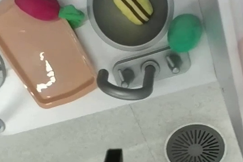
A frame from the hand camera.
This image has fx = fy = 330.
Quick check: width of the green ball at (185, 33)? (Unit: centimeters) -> It measures about 6.2 cm.
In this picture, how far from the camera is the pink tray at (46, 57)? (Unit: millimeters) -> About 668 mm from the camera.
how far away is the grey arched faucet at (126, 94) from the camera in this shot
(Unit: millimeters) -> Its depth is about 530 mm.
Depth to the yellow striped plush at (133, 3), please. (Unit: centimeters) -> The camera is 63.4 cm from the yellow striped plush at (133, 3).
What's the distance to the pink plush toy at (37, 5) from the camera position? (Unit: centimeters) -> Approximately 56.8 cm.
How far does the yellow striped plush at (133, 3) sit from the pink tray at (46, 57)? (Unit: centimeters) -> It comes to 20.3 cm.
